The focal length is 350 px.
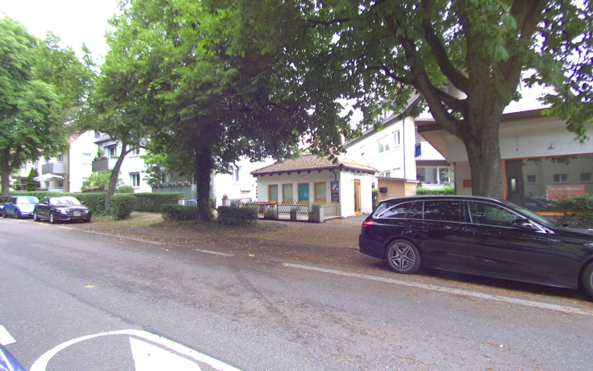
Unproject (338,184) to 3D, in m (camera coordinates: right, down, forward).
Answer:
(2.28, -0.05, 19.05)

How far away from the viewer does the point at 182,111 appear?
946 centimetres

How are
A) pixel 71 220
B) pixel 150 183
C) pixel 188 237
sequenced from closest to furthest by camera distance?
pixel 188 237 → pixel 71 220 → pixel 150 183

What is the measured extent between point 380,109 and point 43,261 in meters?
12.9

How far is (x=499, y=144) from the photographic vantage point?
27.3 feet

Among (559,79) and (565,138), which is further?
(565,138)

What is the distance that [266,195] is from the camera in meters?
22.1

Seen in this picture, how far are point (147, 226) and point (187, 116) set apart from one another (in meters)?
8.16

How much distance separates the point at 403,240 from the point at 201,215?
393 inches

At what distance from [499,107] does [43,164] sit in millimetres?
51763

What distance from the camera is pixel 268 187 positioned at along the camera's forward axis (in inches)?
871

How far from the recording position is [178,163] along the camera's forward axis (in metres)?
17.2

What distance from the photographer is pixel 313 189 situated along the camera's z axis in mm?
20149

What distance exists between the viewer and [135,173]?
101 feet

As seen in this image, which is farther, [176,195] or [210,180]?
[176,195]

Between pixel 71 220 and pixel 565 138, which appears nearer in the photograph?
pixel 565 138

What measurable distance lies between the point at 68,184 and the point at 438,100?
42997 mm

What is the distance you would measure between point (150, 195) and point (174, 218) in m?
9.70

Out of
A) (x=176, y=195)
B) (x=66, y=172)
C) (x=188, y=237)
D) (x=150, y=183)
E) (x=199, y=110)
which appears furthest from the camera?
(x=66, y=172)

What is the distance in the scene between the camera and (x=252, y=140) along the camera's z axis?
17022mm

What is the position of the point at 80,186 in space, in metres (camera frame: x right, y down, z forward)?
(-21.46, 0.06, 33.41)

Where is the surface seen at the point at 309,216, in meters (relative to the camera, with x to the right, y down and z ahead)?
(0.68, 1.72, 19.59)

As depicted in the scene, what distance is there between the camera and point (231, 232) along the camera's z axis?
41.6 feet
